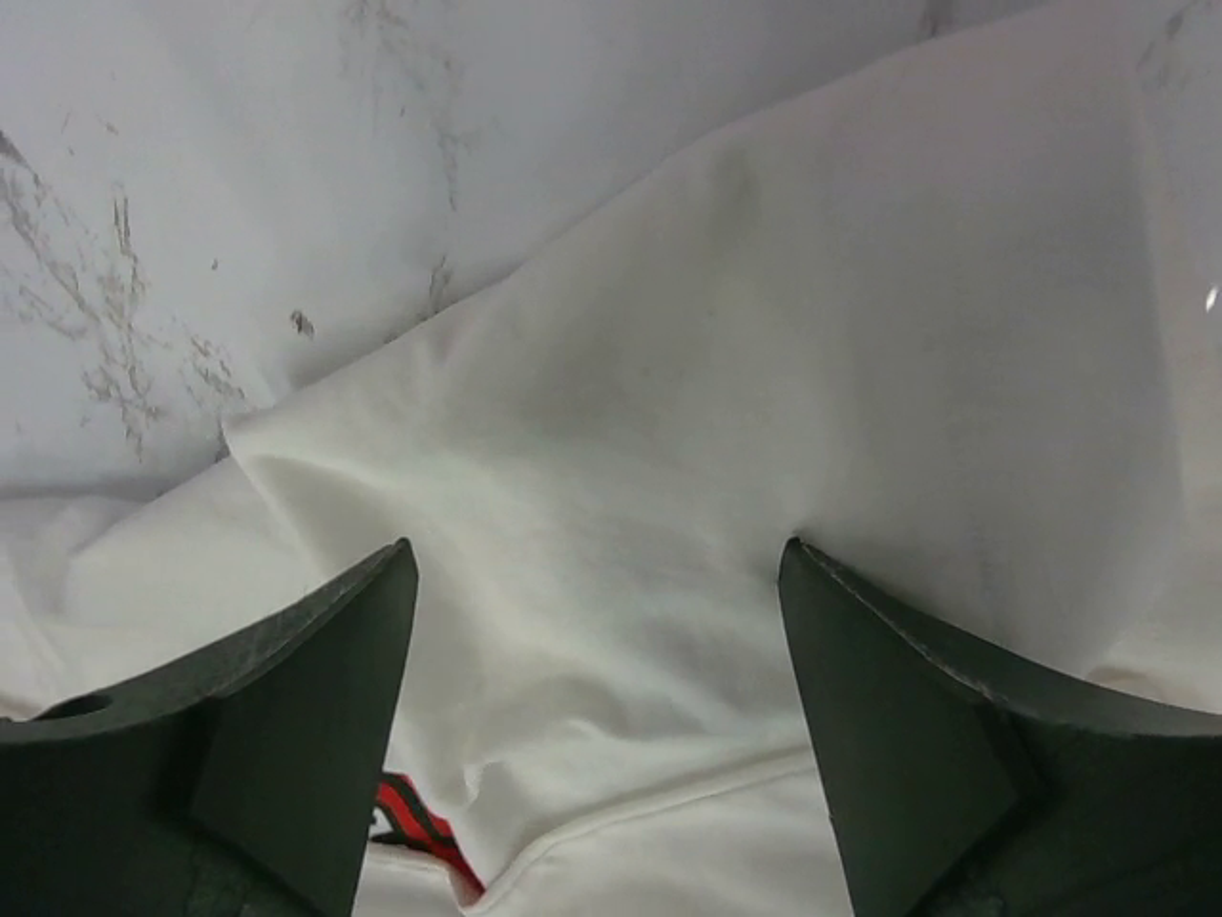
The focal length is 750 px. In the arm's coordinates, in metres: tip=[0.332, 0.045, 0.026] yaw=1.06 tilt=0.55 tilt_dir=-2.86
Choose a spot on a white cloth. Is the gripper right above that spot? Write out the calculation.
White cloth: pixel (871, 325)
Spot straight below the gripper: (615, 540)
Error right in the picture ≈ 0.044 m
Error up in the picture ≈ 0.051 m
Picture right, in the arm's axes = (cos(yaw), sin(yaw)) = (cos(1.06), sin(1.06)) = (0.489, 0.872)
Picture up, in the arm's axes = (-sin(yaw), cos(yaw)) = (-0.872, 0.489)
Move = error right × picture right + error up × picture up = 0.044 × (0.489, 0.872) + 0.051 × (-0.872, 0.489) = (-0.023, 0.063) m
Target = tip + move = (0.332, 0.045) + (-0.023, 0.063) = (0.309, 0.108) m
Distance to move = √((-0.023)² + 0.063²) = 0.067 m
Lined up (within 0.02 m)? 0.067 ≥ 0.02, so no
